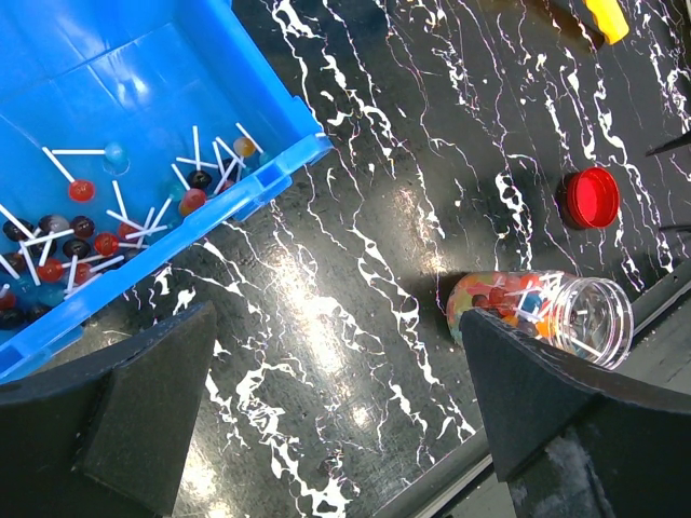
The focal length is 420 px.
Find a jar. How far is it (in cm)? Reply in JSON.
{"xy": [581, 315], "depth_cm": 30.4}
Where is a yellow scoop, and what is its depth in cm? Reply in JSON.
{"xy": [618, 29], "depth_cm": 43.6}
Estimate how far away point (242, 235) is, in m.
0.31
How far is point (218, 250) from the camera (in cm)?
30.6
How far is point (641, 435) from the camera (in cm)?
6.3
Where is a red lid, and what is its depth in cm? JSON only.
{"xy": [591, 191], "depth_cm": 45.1}
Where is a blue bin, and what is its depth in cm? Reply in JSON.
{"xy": [99, 72], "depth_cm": 27.9}
